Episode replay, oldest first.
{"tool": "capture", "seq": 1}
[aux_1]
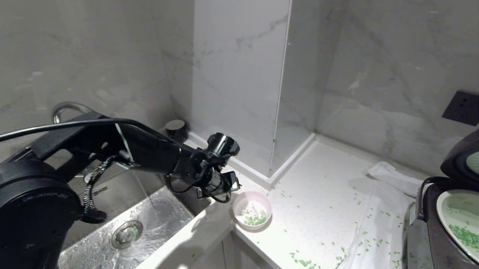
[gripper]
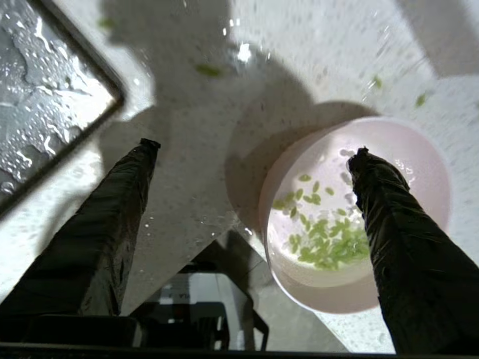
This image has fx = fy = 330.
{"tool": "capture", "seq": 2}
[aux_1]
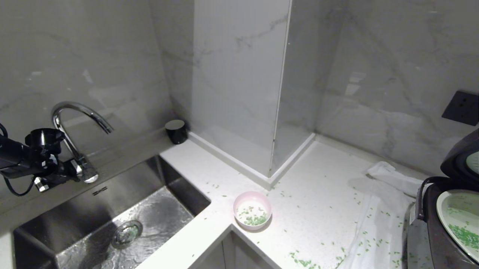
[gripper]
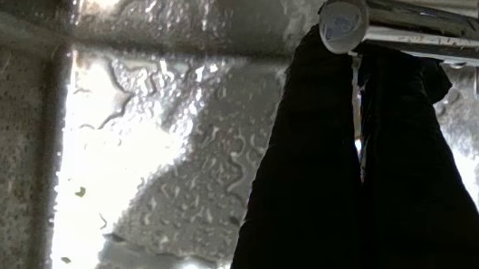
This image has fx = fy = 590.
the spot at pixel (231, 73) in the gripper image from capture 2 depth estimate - 43 cm
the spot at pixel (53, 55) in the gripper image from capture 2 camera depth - 43 cm
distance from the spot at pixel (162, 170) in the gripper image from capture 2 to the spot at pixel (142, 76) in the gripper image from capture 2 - 7 cm
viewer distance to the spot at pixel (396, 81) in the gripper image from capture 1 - 26 cm
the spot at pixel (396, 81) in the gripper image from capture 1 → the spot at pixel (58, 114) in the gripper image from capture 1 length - 25 cm
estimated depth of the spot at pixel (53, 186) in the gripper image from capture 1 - 20 cm
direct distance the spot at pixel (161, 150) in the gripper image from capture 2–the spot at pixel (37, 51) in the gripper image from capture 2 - 11 cm
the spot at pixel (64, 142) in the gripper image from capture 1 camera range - 20 cm
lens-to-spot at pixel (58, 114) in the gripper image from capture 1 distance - 20 cm
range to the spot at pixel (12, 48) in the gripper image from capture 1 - 18 cm
